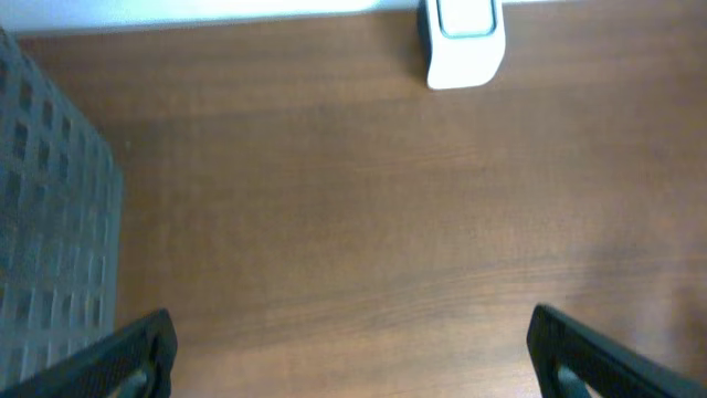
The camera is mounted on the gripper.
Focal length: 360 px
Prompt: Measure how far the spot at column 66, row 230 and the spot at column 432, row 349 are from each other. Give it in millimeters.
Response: Approximately 348 mm

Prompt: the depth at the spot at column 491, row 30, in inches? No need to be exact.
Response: Approximately 17 in

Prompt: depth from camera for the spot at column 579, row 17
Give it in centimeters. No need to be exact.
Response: Approximately 53 cm

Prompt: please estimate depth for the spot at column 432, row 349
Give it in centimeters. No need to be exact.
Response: Approximately 37 cm

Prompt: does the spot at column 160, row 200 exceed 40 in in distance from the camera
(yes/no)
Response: No

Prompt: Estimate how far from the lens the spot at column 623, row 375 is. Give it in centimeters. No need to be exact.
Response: Approximately 6 cm

